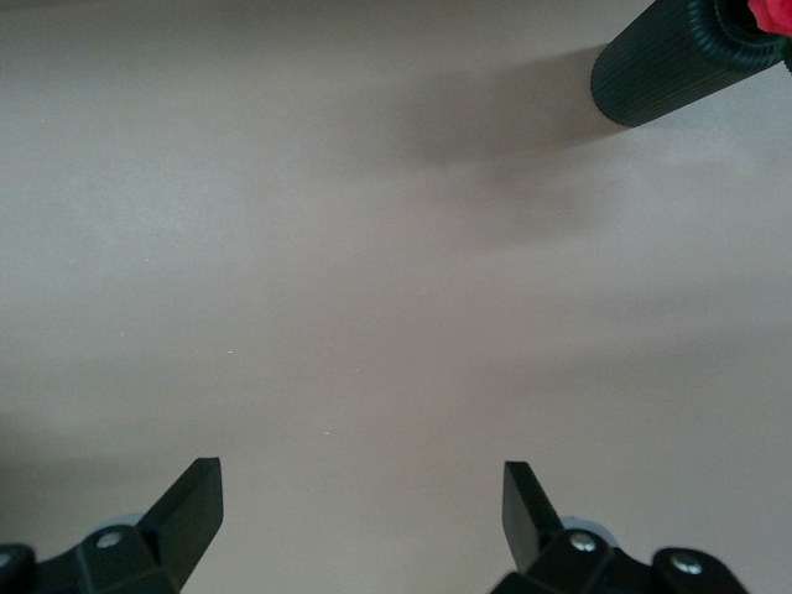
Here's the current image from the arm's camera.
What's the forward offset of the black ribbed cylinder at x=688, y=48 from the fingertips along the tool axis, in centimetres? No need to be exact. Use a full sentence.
The remaining forward travel before the fingers are even with the black ribbed cylinder at x=688, y=48 is 23 cm.

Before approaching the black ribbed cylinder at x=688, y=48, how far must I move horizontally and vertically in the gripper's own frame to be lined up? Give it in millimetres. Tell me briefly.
Shift 236 mm right and 227 mm up.

